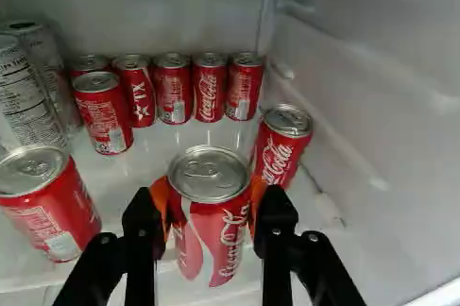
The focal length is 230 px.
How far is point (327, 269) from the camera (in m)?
0.10
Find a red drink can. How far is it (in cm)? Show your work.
Location: (286, 126)
Endpoints: (257, 137), (302, 151)
Apparent size = sqrt((302 - 257)**2 + (151 - 137)**2) = 47 px
Actual size ~ 4.7 cm
Depth = focal length * actual size / apparent size = 230 * 4.7 / 47 = 23.0 cm
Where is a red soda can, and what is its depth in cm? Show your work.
Location: (211, 73)
Endpoints: (210, 53), (210, 122)
Apparent size = 122 - 53 = 69 px
Actual size ~ 11.1 cm
Depth = focal length * actual size / apparent size = 230 * 11.1 / 69 = 37.0 cm
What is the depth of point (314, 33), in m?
0.27
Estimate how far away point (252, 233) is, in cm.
16.1
